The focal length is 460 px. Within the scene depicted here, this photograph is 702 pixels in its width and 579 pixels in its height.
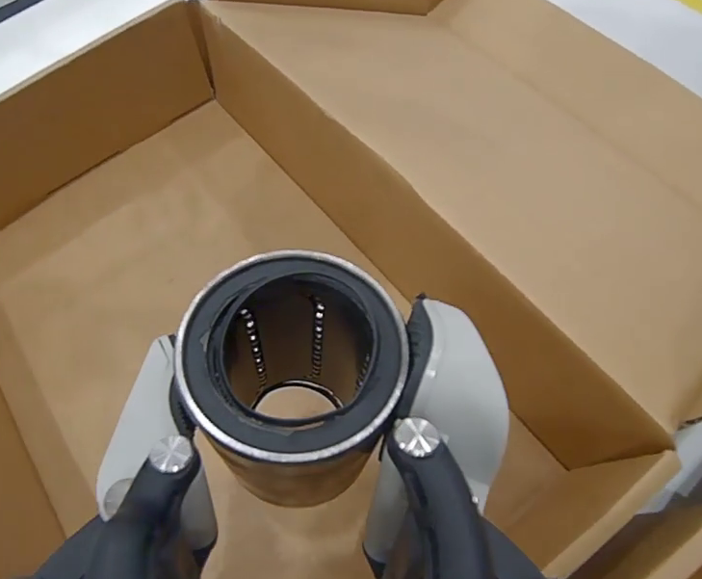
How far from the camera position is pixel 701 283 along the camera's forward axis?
0.213 metres

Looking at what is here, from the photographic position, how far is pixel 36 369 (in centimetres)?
22.7

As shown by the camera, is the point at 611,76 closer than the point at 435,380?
No

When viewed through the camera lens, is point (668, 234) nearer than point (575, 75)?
Yes

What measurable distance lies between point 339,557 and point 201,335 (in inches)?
5.34

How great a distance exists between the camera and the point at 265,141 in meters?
0.283

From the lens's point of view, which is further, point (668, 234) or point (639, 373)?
point (668, 234)

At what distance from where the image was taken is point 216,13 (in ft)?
0.839

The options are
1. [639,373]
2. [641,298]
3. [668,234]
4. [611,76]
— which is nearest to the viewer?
[639,373]

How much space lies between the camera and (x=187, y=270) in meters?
0.253

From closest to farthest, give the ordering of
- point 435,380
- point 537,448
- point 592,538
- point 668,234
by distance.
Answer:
1. point 435,380
2. point 592,538
3. point 537,448
4. point 668,234

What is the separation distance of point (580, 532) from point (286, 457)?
10.0cm

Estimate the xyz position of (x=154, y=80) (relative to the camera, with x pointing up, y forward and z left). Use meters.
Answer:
(0.125, 0.277, 0.120)

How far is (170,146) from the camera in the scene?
294mm

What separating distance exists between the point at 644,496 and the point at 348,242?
176mm

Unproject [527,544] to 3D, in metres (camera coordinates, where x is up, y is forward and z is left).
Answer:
(-0.089, 0.156, -0.061)

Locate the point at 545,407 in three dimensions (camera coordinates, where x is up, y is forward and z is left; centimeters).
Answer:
(-4.9, 19.1, -7.9)

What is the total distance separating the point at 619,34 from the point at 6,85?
1.520 metres

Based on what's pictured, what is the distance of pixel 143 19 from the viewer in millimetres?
252

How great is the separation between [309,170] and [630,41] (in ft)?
4.795

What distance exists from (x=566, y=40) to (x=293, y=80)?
23.4 cm

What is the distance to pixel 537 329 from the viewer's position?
0.561 feet

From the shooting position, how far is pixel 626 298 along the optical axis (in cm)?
18.0
